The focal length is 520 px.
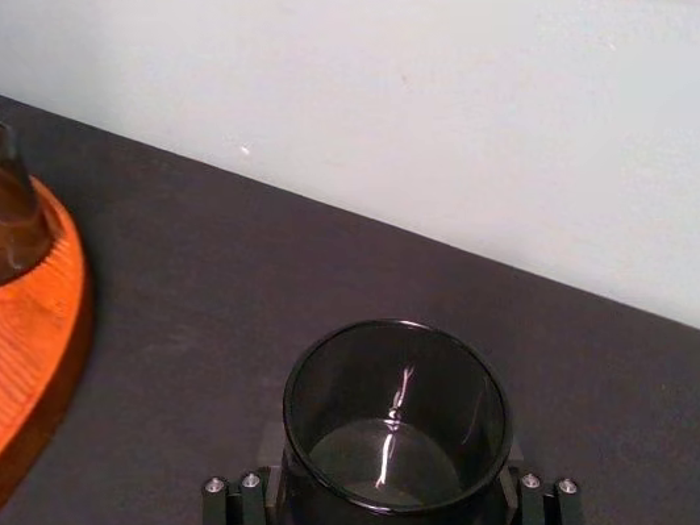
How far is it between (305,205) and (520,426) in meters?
0.192

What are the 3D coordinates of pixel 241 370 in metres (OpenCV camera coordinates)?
(-0.049, 0.049, 0.233)

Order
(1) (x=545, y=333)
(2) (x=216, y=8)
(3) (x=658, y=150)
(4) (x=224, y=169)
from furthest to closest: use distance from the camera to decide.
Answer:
1. (4) (x=224, y=169)
2. (2) (x=216, y=8)
3. (1) (x=545, y=333)
4. (3) (x=658, y=150)

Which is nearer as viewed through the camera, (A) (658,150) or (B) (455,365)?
(B) (455,365)

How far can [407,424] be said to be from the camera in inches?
7.57

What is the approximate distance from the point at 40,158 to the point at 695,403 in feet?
1.375

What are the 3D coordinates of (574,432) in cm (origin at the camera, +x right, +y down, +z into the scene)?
(9.8, 7.4, 21.8)

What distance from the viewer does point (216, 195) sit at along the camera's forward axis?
0.343 meters

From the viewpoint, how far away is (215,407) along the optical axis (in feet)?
0.712

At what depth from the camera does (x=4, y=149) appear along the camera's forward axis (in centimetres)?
24.6

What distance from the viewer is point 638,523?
188mm

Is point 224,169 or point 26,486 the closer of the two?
point 26,486

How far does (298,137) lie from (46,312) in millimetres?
169

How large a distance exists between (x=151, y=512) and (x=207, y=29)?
260mm

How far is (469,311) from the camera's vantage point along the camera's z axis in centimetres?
27.3

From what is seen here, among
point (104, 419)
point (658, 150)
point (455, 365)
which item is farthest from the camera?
point (658, 150)

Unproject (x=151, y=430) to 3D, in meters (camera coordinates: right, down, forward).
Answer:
(-0.079, 0.068, 0.207)

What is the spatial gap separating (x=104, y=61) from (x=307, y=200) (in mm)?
169

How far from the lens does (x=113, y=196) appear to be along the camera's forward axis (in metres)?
0.333

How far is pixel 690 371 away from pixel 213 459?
230mm

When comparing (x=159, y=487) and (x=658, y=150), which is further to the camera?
(x=658, y=150)

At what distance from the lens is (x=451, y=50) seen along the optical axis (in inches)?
10.07

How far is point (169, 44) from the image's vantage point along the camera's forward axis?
1.078 feet
